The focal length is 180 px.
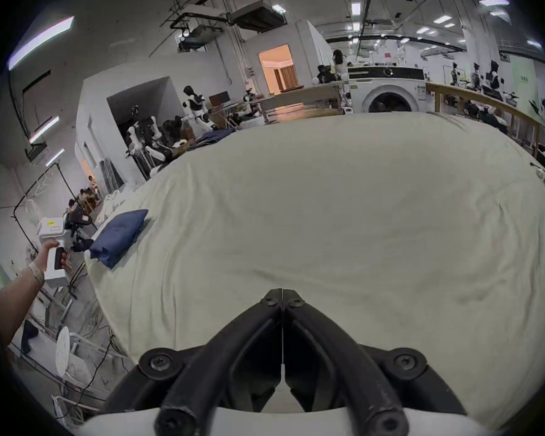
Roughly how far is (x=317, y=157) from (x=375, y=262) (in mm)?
318

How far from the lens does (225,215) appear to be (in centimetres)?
33.0

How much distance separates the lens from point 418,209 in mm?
202

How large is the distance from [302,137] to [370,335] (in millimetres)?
606

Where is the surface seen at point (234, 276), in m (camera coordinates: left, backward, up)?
(0.050, -0.217, -0.076)

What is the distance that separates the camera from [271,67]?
15.689 feet

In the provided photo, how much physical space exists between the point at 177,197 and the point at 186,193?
3.1cm

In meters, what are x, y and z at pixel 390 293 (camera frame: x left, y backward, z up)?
(-0.118, -0.141, -0.078)

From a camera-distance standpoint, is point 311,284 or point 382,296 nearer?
point 382,296

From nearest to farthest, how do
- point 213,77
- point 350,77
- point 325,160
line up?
point 325,160
point 350,77
point 213,77

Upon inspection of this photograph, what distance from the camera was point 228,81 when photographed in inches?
186.30

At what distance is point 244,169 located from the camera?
0.479m

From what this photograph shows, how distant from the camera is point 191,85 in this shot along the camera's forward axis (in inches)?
149.85

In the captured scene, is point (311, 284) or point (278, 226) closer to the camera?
point (311, 284)

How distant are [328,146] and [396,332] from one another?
470 mm

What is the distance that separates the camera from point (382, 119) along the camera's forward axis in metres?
0.581

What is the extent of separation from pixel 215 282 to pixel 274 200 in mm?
176

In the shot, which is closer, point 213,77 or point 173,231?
point 173,231

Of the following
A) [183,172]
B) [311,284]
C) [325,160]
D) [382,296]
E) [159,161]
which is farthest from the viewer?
[159,161]

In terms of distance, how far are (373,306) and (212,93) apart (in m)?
6.206

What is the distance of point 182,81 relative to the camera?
3546 millimetres

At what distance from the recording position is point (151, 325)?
0.598ft

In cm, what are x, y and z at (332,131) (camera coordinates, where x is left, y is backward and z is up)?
(-21.6, -56.5, 31.4)
